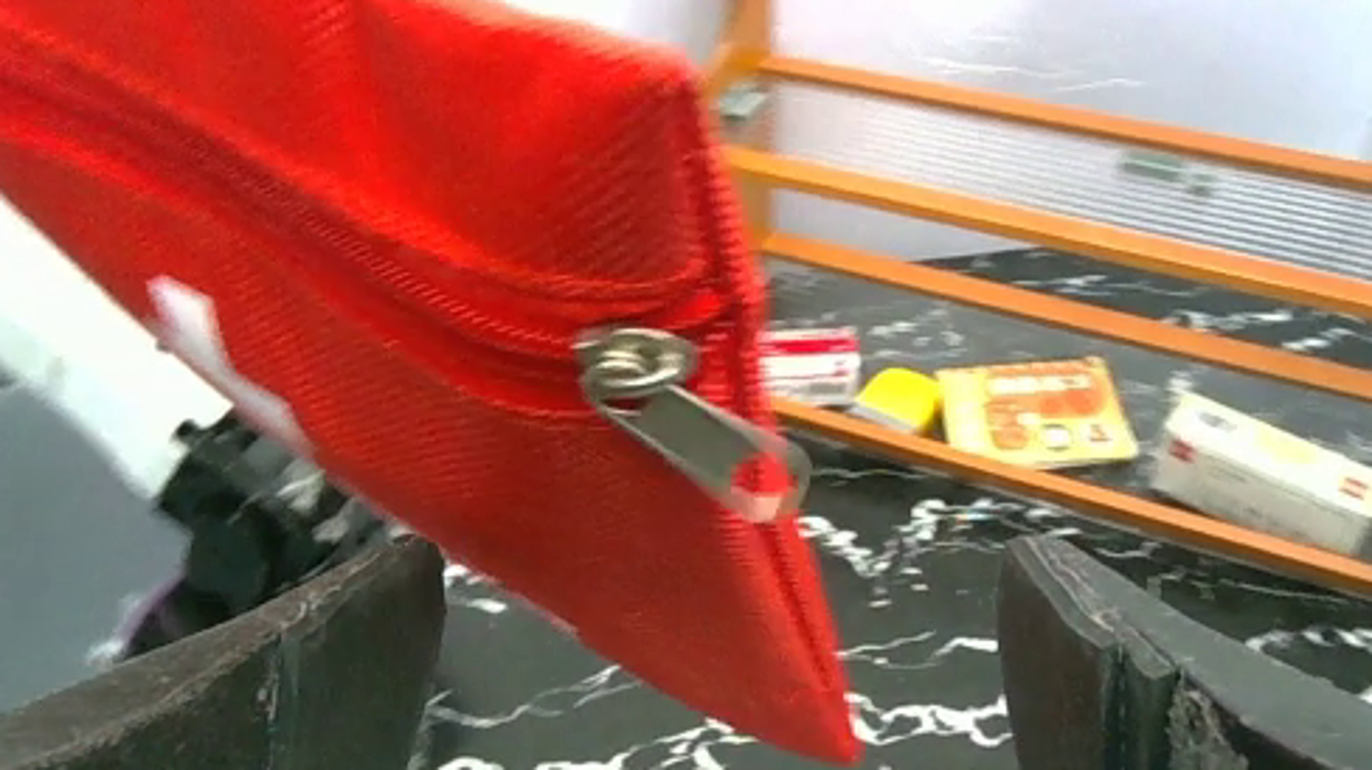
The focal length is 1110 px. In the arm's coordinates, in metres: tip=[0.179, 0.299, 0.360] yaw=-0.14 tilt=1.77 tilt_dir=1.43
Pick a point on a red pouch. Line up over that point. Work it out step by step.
Red pouch: pixel (428, 220)
Going straight down, the gripper lands: below the image
Gap right in the image ≈ -0.030 m
Gap up in the image ≈ 0.003 m
Image right, in the arm's axes = (cos(yaw), sin(yaw)) = (cos(-0.14), sin(-0.14)) = (0.990, -0.140)
Image up, in the arm's axes = (-sin(yaw), cos(yaw)) = (0.140, 0.990)
Move = gap right * image right + gap up * image up = -0.030 * (0.990, -0.140) + 0.003 * (0.140, 0.990) = (-0.029, 0.007) m
Goal = tip + move = (0.179, 0.299) + (-0.029, 0.007) = (0.150, 0.306) m
Length of the move = sqrt((-0.029)^2 + 0.007^2) = 0.030 m
Lined up before the move (within 0.02 m)? 0.030 >= 0.02, so no
